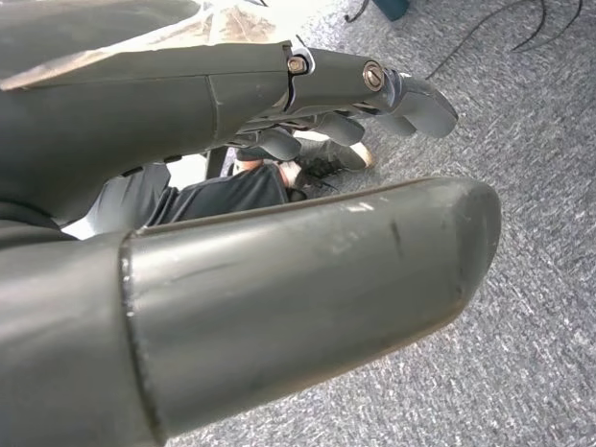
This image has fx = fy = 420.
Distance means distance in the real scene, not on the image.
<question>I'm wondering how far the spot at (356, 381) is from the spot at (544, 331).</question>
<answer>The distance is about 339 mm.</answer>
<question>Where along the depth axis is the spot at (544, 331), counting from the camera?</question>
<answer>572 mm from the camera.</answer>
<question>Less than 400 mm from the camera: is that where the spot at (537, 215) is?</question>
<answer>Nope.</answer>
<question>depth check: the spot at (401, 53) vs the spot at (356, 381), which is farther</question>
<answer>The more distant is the spot at (401, 53).</answer>
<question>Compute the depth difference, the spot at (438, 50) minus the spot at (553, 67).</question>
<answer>That's about 236 mm.</answer>
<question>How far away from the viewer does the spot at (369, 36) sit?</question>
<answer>Roughly 1190 mm.</answer>
